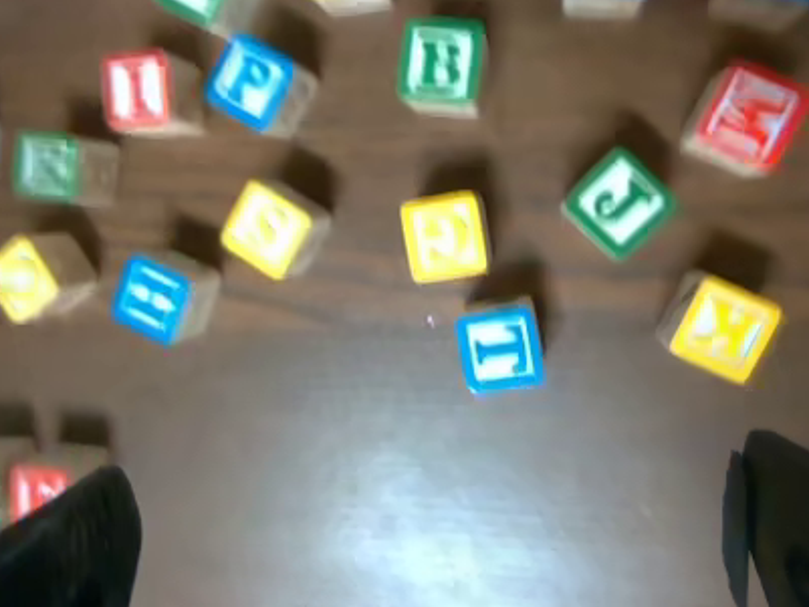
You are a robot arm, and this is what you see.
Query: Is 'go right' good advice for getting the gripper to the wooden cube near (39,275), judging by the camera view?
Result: No
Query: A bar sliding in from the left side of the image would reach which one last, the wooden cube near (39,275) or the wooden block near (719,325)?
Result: The wooden block
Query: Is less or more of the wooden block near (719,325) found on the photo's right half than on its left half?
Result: More
